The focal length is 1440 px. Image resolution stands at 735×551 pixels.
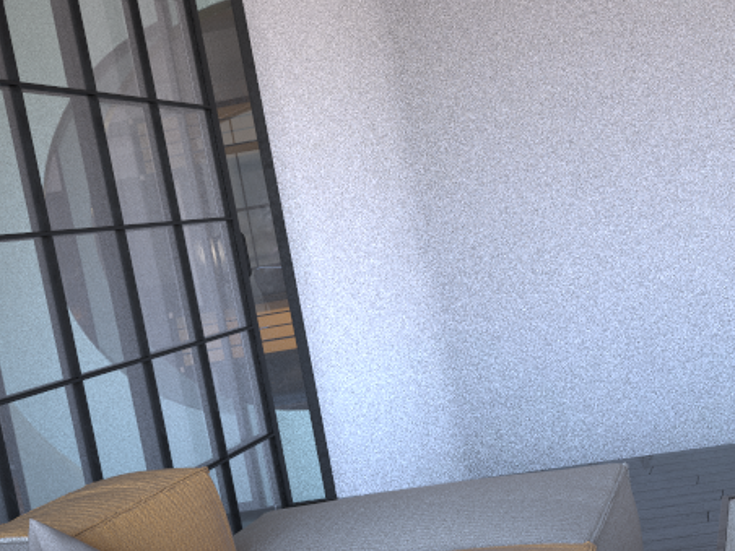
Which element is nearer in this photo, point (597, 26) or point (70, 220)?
point (70, 220)

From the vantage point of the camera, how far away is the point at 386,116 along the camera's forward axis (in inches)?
231

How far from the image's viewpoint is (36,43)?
3891mm

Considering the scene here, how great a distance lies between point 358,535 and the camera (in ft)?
10.5

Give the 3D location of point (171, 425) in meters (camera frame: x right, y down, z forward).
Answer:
(-0.57, 0.44, 4.25)

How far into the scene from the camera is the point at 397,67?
5.85 m

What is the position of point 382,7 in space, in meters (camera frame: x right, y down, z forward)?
(0.07, -1.06, 5.85)

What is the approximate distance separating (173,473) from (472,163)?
3027 millimetres

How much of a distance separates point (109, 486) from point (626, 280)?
3.20 m

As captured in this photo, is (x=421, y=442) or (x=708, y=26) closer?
(x=708, y=26)

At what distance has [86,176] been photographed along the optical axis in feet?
13.2

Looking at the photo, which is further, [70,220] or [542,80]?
[542,80]

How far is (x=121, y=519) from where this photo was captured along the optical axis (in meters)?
2.66

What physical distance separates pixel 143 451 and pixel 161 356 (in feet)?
1.11

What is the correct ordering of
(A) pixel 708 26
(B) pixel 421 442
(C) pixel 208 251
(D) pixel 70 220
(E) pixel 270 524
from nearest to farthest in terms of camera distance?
(E) pixel 270 524, (D) pixel 70 220, (C) pixel 208 251, (A) pixel 708 26, (B) pixel 421 442

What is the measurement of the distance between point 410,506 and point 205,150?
1.92 m

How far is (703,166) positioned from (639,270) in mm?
471

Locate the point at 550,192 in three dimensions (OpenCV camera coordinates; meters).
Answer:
(0.73, -0.33, 5.72)

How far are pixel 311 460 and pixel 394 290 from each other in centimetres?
82

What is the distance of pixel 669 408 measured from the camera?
565 cm

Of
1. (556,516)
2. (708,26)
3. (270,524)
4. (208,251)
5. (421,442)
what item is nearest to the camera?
(556,516)

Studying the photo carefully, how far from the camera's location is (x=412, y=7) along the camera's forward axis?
19.1ft

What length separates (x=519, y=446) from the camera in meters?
5.82
